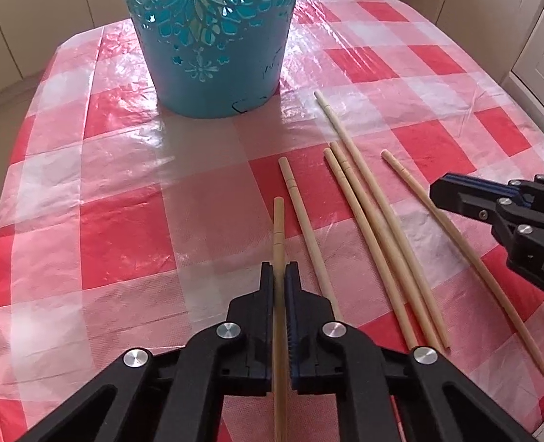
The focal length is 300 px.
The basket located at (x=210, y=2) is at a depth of 0.116 metres.
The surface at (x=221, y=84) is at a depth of 0.171 metres.
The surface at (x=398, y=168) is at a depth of 0.185 metres.
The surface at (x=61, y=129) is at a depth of 0.185 metres.
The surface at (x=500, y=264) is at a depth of 0.153 metres.
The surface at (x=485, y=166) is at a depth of 0.193 metres.
